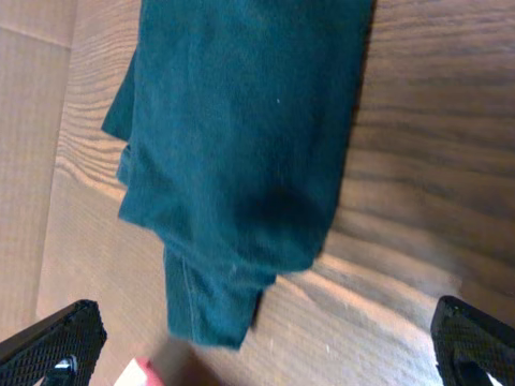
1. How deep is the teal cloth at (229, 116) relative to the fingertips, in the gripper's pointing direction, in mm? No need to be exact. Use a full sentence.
The remaining forward travel before the fingers are even with the teal cloth is 59 millimeters.
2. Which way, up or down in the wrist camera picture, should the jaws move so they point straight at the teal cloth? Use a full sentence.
In the camera picture, the vertical way to aim at the teal cloth is up.
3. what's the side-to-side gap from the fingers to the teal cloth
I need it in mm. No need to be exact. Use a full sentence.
The TCP must translate sideways to align with the teal cloth, by 11 millimeters left.
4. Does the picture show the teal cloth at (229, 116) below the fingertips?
No.
